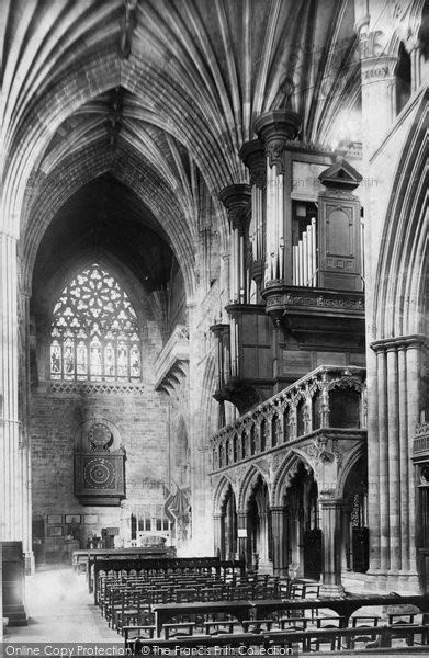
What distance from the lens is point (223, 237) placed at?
28.7 metres

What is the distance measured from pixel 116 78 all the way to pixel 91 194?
37.1 feet

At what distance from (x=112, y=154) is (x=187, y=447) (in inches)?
527

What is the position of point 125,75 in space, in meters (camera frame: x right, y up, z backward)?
(-2.78, 7.95, -28.39)

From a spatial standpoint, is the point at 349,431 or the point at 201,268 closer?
the point at 349,431

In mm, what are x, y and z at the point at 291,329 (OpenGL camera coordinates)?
(1800, -13, -21250)

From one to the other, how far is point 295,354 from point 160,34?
1102 cm

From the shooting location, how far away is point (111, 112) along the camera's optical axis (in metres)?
31.6

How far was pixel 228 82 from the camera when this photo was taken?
26656mm

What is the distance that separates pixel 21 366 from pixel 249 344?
12479 mm

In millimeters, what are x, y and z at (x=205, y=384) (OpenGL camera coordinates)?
(-317, -2003, -32781)

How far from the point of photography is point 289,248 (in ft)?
70.3

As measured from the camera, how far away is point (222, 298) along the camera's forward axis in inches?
1164

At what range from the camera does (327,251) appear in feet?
68.1

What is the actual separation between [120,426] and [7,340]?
55.0 ft

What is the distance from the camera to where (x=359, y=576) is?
655 inches

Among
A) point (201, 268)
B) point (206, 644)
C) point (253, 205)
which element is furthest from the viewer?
point (201, 268)

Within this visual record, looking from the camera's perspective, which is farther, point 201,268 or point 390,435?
point 201,268

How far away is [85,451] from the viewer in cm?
4034

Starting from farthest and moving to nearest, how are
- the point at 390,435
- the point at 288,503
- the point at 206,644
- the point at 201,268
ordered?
the point at 201,268
the point at 288,503
the point at 390,435
the point at 206,644

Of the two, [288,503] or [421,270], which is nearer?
[421,270]

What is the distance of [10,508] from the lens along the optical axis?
26.2 metres

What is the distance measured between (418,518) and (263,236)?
10.2 meters
